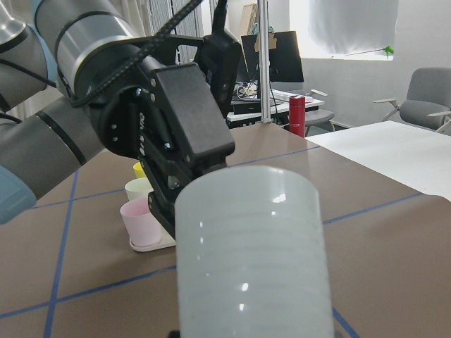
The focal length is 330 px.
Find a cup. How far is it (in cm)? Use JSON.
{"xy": [143, 227], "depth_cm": 62.8}
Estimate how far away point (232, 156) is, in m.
1.102
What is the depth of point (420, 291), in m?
0.494
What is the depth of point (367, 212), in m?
0.713
